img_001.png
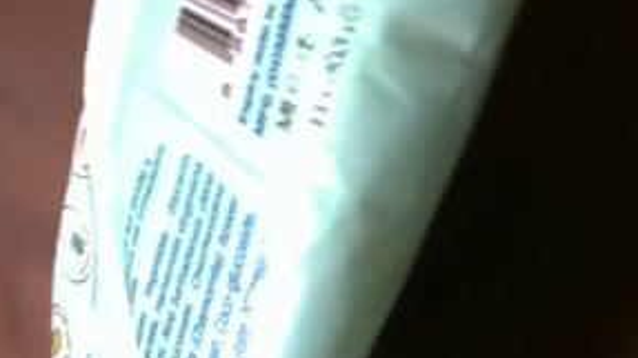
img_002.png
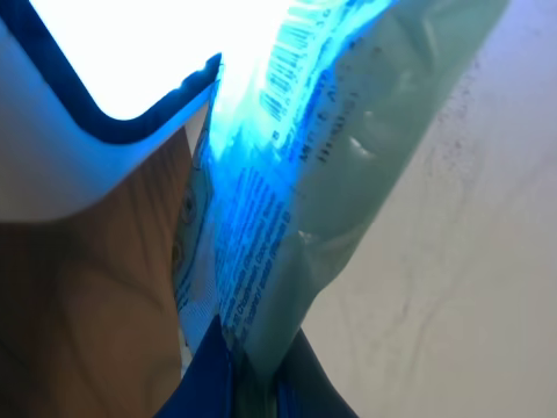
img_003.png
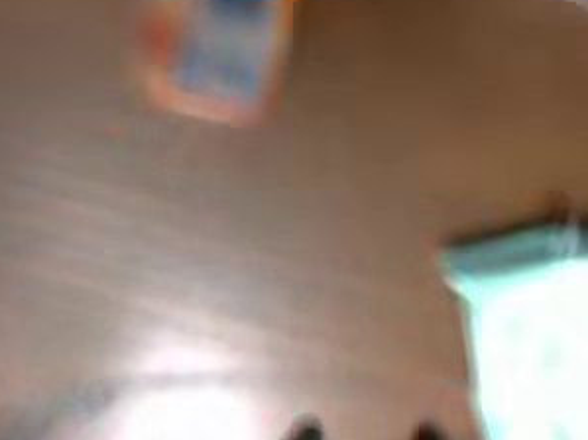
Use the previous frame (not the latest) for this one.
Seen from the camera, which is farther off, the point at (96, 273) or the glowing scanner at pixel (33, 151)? The point at (96, 273).
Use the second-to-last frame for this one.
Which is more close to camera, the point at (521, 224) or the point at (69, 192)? The point at (69, 192).
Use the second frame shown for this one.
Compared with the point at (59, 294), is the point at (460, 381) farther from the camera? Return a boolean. True
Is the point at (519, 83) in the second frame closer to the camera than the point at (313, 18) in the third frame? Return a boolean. True
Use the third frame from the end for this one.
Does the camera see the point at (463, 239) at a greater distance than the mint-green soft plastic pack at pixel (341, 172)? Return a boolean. True
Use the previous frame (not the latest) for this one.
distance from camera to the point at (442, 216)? 0.192 metres.
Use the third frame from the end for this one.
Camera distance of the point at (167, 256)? 0.078 metres.
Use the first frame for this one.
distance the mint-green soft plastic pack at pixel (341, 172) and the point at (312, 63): 0.011 metres.
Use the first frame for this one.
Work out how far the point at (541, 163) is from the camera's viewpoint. 0.101 metres.
